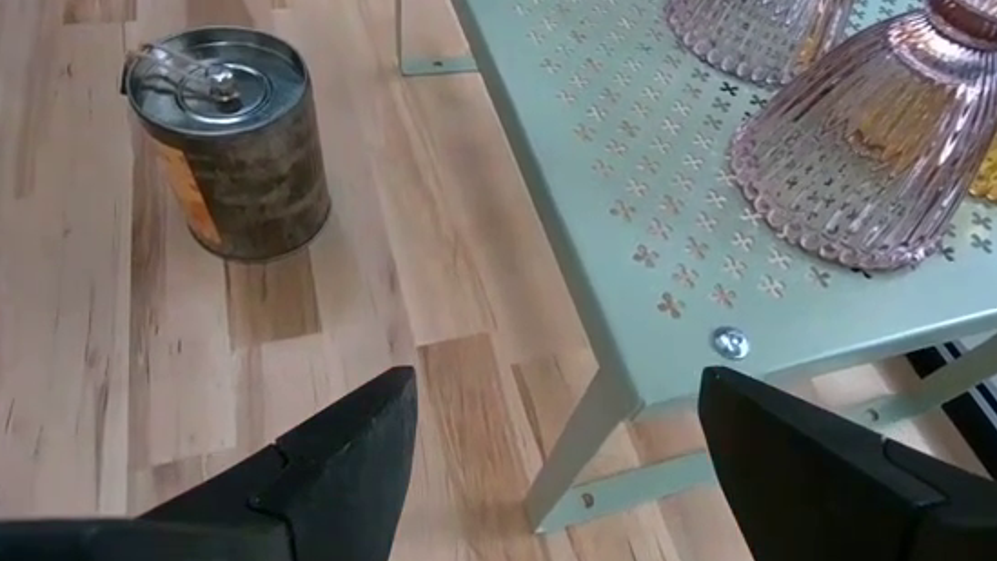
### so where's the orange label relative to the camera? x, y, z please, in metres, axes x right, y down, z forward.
(-0.148, -0.052, 0.258)

